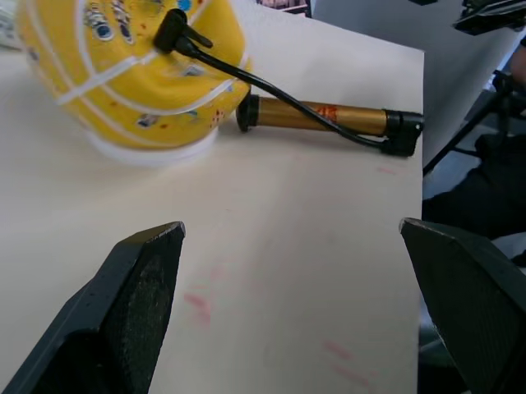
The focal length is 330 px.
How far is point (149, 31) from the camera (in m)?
0.23
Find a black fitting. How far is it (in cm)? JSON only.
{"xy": [404, 125], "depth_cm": 31.0}
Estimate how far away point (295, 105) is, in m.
0.30
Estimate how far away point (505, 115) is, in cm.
89.3
